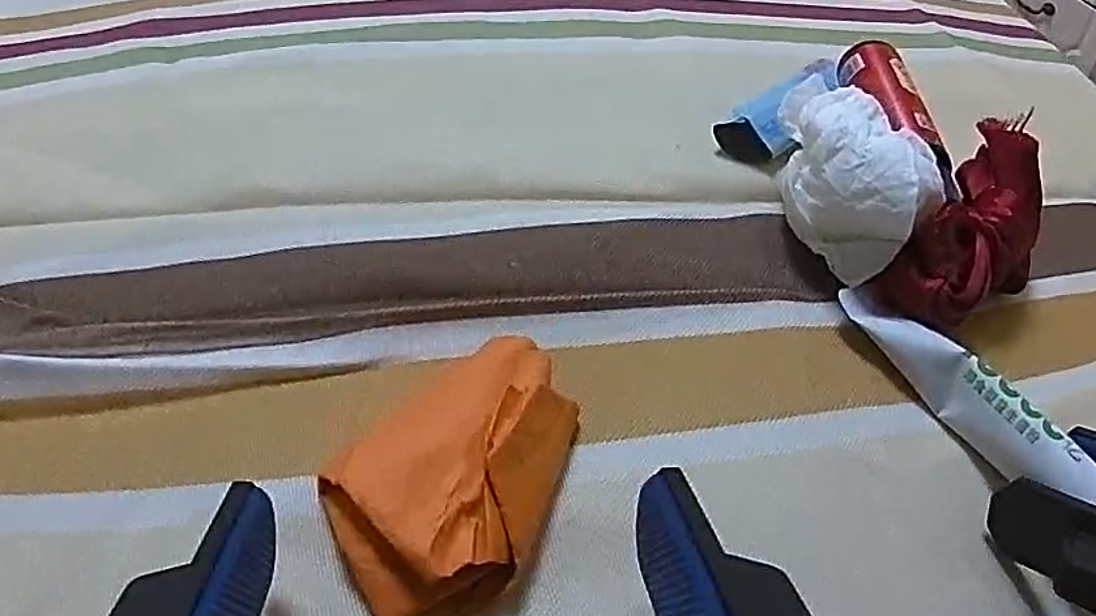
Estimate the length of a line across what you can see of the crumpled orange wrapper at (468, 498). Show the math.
Actual span ≈ 3.4 cm
Endpoints: (394, 408), (524, 566)
Span in pixels = √((524 − 394)² + (566 − 408)²) = 205 px
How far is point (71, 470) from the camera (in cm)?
13.8
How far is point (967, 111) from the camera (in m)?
0.247
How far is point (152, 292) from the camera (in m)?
0.169
